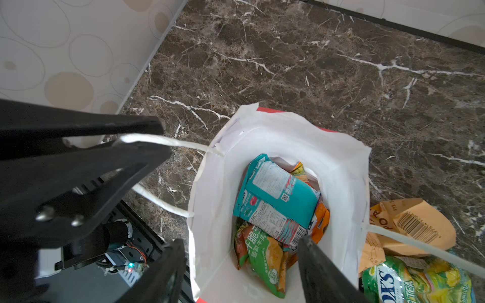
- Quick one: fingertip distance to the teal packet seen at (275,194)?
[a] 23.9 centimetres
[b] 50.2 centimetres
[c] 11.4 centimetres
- [a] 23.9 centimetres
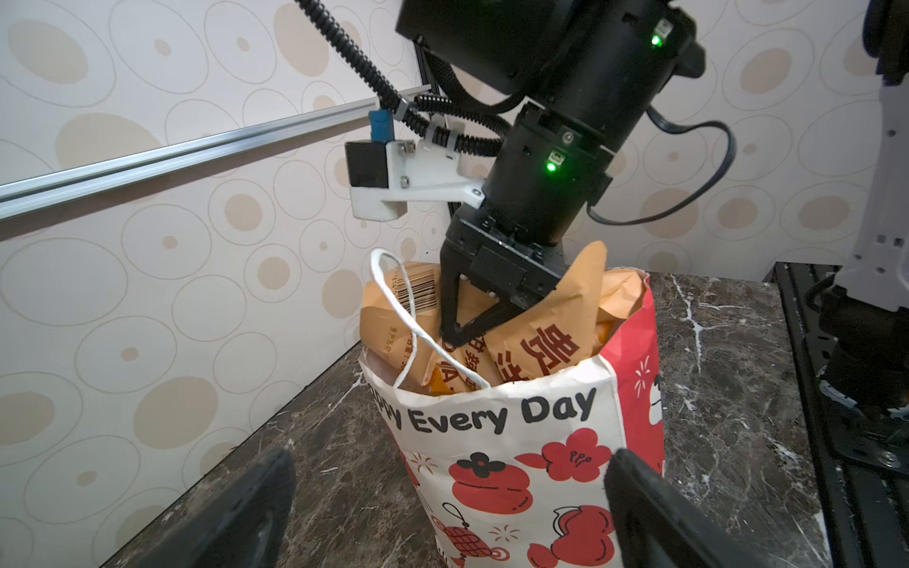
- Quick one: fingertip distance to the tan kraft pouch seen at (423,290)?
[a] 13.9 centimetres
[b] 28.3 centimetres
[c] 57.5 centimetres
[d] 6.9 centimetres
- [a] 13.9 centimetres
